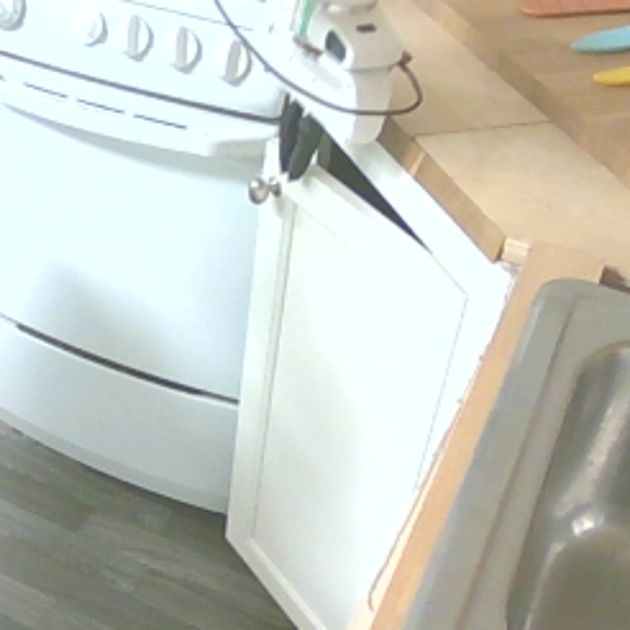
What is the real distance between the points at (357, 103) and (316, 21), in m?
0.087
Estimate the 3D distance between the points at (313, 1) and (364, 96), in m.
0.101
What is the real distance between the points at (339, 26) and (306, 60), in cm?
7.8
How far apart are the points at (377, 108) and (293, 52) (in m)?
0.124
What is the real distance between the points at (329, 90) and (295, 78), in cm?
5.8
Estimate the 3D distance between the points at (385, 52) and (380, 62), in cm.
1.1
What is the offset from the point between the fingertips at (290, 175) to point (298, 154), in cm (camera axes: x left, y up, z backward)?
-0.4, 1.7, 3.8
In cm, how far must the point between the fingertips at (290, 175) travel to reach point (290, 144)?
4.5
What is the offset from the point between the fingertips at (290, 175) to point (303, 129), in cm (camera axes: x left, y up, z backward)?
-0.7, 4.0, 6.1
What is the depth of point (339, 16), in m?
0.951
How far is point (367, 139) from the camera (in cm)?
98.6
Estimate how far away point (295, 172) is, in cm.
110.4
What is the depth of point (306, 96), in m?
1.029
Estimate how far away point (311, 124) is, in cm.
104.7
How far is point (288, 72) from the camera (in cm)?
104.9
